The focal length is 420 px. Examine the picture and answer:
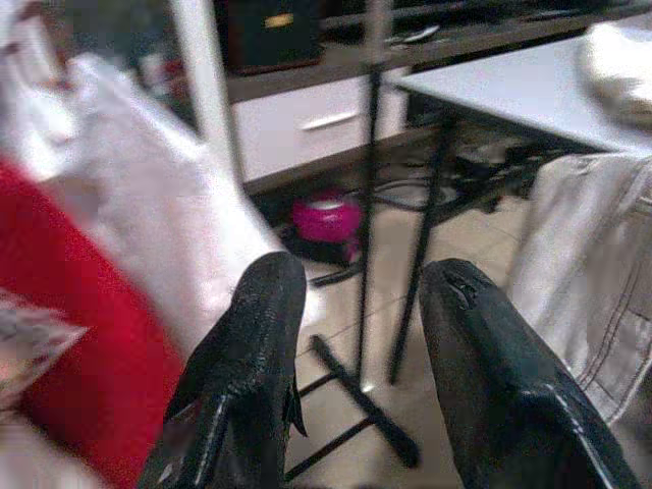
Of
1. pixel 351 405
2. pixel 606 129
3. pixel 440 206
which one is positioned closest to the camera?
pixel 606 129

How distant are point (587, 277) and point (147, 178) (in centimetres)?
33.6

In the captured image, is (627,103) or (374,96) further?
(374,96)

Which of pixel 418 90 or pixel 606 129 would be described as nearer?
pixel 606 129

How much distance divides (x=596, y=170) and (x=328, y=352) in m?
0.84

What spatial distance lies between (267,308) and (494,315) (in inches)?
1.53

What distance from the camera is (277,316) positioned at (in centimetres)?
7.2

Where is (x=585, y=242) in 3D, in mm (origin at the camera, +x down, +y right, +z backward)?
(-2, 184, -299)

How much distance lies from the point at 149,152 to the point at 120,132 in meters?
0.04

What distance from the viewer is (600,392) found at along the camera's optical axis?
286mm

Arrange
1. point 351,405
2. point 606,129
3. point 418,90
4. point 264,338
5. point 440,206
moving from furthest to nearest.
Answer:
point 351,405 → point 440,206 → point 418,90 → point 606,129 → point 264,338

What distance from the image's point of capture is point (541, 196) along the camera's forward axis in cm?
31.7

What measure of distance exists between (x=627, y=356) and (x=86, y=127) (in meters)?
0.44

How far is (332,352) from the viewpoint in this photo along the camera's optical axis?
105.3 cm

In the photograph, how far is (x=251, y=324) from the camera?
0.226 ft

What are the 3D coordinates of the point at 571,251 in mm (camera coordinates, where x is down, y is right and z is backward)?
(4, 177, -305)

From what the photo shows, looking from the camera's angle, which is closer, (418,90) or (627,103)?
(627,103)

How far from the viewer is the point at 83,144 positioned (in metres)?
0.34

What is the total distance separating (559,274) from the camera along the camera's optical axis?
310 millimetres

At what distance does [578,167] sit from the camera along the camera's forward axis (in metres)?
0.30

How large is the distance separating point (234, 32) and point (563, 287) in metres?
0.87

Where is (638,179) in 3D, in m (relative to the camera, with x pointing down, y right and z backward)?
(-0.043, 0.202, -0.272)

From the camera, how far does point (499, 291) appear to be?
7.9 cm
